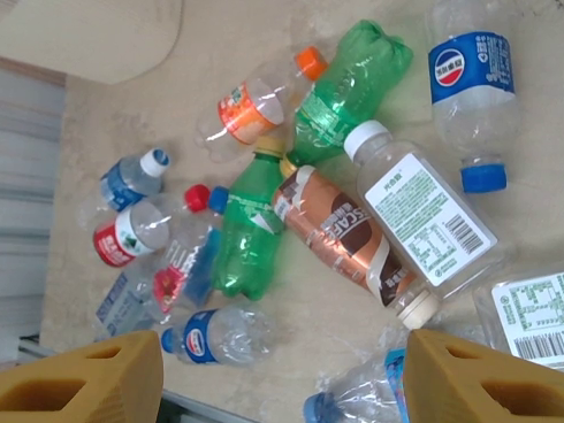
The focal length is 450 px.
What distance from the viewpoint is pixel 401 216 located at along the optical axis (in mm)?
359

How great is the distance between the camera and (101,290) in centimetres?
66.2

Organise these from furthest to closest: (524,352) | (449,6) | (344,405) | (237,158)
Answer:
(237,158) → (344,405) → (449,6) → (524,352)

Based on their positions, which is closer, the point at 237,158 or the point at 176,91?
the point at 237,158

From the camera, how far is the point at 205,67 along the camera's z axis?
0.570m

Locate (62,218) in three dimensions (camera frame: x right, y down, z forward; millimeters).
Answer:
(-362, 12, 746)

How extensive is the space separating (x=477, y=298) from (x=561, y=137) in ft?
0.444

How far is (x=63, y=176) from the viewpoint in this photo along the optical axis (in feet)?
2.479

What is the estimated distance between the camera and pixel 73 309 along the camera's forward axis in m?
0.704

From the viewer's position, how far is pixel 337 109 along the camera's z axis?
0.386 metres

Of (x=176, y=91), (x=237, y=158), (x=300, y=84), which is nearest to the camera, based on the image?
(x=300, y=84)

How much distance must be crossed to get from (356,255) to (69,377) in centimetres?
31.1

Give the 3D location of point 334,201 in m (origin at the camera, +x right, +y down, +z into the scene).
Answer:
(0.044, -0.008, 0.383)

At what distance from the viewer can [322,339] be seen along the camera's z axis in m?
0.438

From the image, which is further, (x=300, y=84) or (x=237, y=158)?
(x=237, y=158)

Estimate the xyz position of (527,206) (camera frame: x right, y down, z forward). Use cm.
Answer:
(18.6, -0.4, 34.1)

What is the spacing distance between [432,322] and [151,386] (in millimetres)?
329

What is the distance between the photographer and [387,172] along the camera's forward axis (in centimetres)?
36.5

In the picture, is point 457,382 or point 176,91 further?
point 176,91

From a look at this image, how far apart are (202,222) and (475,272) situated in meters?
0.280

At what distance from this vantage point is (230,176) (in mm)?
527

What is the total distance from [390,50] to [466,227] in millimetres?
154

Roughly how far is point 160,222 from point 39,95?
0.462 m
